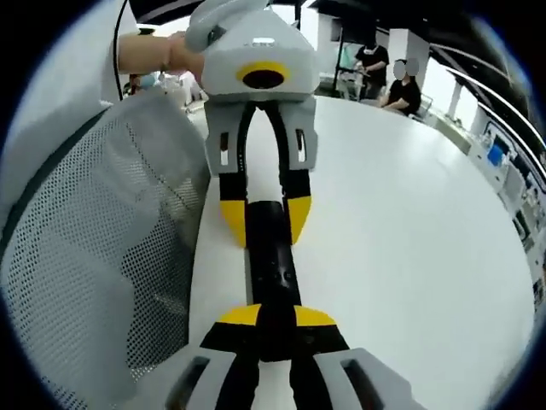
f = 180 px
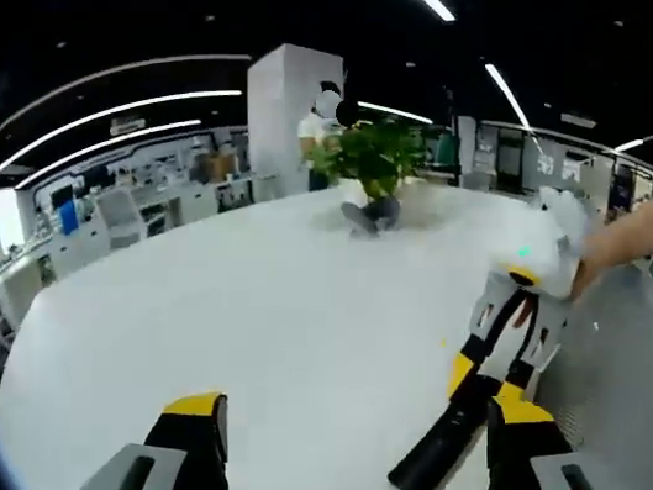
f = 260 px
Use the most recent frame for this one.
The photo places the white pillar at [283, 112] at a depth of 289.4cm.
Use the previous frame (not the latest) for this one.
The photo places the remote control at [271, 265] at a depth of 14.7cm.
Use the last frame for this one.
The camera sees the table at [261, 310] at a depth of 39.2cm.
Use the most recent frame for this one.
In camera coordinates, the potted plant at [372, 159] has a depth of 70.8cm.
